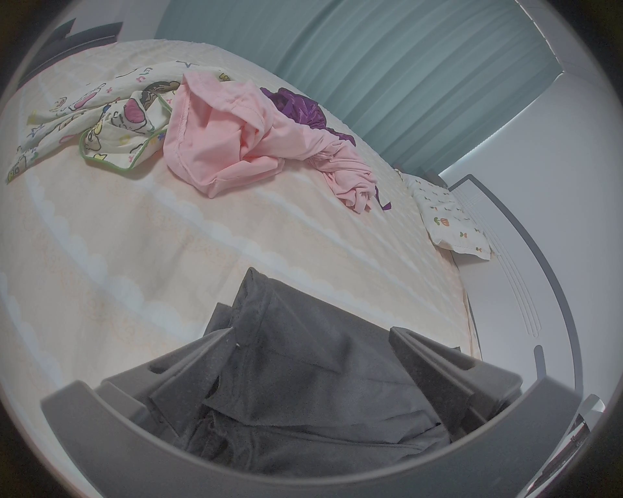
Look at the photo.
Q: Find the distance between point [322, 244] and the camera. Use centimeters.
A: 20.1 centimeters
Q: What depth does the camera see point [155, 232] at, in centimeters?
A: 9.7 centimeters
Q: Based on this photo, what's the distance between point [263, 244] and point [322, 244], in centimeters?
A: 7.5 centimeters
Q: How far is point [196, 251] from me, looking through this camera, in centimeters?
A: 11.3 centimeters
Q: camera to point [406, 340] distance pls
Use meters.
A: 0.071 meters
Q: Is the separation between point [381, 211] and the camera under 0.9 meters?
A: Yes
